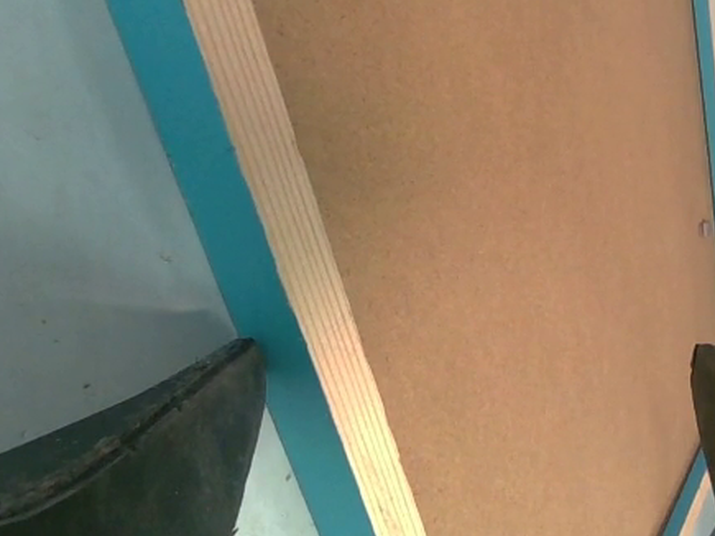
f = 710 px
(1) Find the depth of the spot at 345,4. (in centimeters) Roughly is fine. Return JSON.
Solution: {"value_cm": 17}
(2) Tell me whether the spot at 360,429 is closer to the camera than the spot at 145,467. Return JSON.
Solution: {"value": false}
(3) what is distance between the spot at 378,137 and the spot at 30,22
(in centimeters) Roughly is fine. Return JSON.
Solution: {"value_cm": 8}
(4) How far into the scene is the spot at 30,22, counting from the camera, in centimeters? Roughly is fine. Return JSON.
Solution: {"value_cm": 13}
